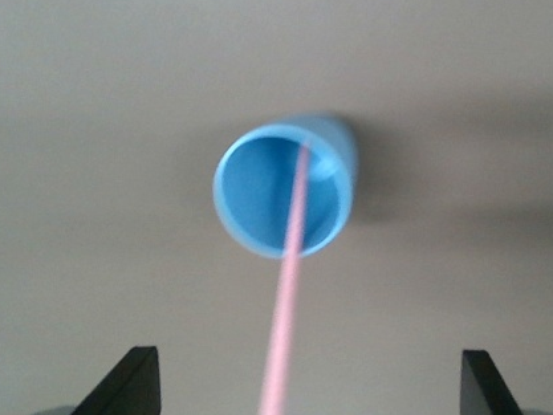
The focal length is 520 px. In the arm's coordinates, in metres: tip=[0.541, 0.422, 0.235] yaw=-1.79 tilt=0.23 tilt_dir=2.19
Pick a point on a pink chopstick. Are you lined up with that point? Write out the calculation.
Pink chopstick: at (271, 411)
Going straight down, the gripper lands at: (381, 165)
Gap right in the picture ≈ -0.041 m
Gap up in the picture ≈ -0.086 m
Picture right, in the arm's axes = (cos(yaw), sin(yaw)) = (cos(-1.79), sin(-1.79)) = (-0.217, -0.976)
Picture up, in the arm's axes = (-sin(yaw), cos(yaw)) = (0.976, -0.217)
Move = gap right × picture right + gap up × picture up = -0.041 × (-0.217, -0.976) + (-0.086) × (0.976, -0.217) = (-0.075, 0.059) m
New position = tip + move = (0.541, 0.422) + (-0.075, 0.059) = (0.466, 0.481) m
Length of the move = √((-0.075)² + 0.059²) = 0.095 m
Lined up (within 0.02 m)? 0.095 ≥ 0.02, so no
